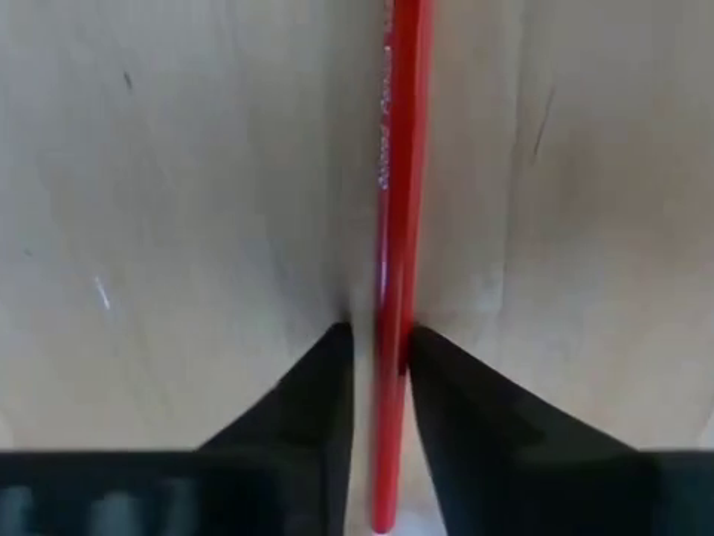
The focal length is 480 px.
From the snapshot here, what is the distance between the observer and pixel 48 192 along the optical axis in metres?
0.09

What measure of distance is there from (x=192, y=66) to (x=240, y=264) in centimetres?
3.8

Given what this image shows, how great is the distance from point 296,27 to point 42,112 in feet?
0.16

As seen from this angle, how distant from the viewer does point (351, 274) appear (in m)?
0.10

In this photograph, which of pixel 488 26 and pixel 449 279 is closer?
pixel 488 26

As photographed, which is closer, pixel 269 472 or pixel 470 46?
pixel 269 472

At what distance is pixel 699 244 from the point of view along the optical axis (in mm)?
87

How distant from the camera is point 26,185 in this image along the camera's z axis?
3.63 inches

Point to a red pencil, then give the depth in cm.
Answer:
(403,164), 8.0 cm

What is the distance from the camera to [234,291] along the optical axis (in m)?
0.10

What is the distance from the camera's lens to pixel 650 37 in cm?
7.2

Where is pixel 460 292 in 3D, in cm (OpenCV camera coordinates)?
(2.0, 0.5, 9.6)

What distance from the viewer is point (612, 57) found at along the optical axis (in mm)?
73

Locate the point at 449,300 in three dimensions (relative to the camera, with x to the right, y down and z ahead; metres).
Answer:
(0.018, 0.006, 0.097)

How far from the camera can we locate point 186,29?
0.08m

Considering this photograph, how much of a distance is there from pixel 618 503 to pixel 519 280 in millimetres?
57

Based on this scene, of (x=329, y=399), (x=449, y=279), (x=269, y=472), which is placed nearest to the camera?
(x=269, y=472)
